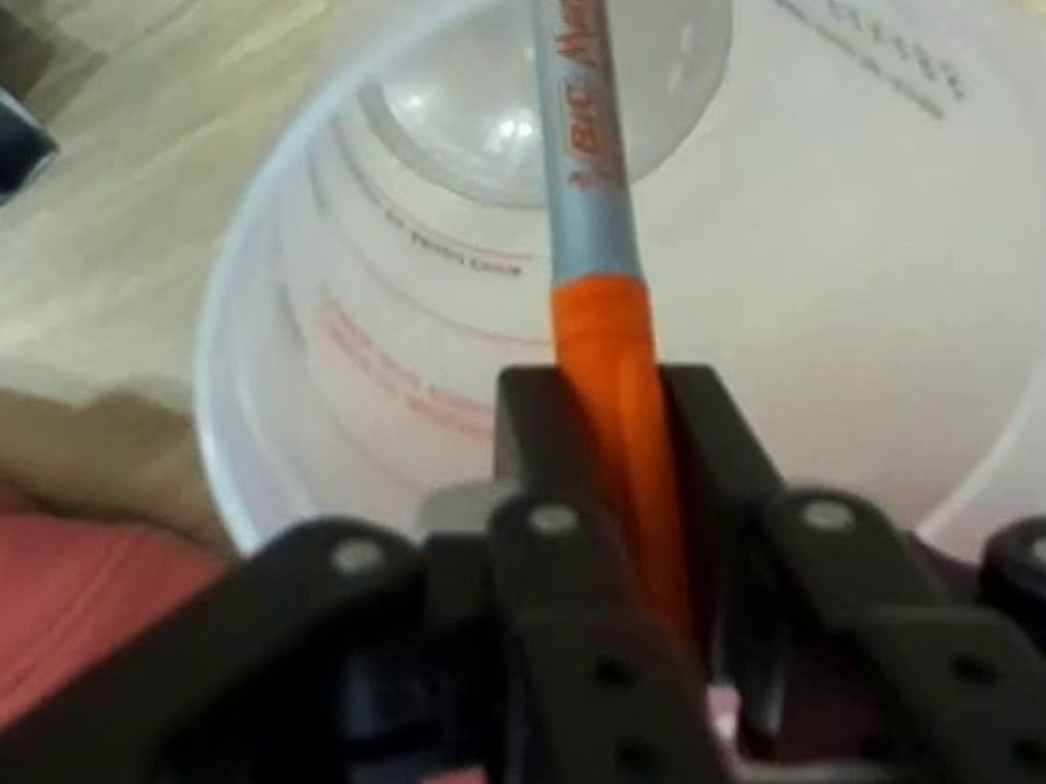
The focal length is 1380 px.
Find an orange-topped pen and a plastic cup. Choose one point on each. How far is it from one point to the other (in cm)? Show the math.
Orange-topped pen: at (604, 323), depth ≈ 16.2 cm
Plastic cup: at (892, 236), depth ≈ 18.1 cm
Offset across the image ≈ 4.3 cm
Depth offset = 18.1 - 16.2 = 1.9 cm
Total distance = √(offset across the image² + depth offset²) = √(4.3² + 1.9²) = 4.7 cm
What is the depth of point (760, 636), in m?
0.129
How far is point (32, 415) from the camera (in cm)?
26.4
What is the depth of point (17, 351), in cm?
25.7
